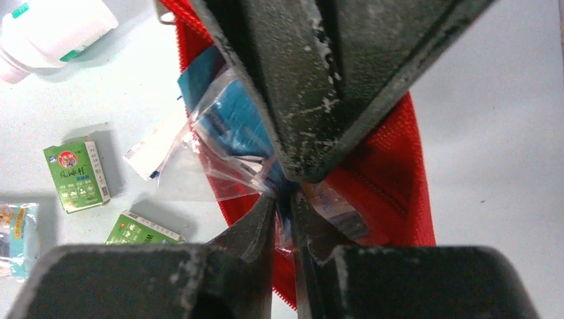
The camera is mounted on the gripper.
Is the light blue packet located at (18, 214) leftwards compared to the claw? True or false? True.
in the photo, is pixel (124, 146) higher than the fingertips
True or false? True.
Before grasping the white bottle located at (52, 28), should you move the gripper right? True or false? False.
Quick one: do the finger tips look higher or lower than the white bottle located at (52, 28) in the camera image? Lower.
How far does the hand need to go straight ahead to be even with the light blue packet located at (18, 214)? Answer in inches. 1.7
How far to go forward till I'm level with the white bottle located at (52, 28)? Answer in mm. 134
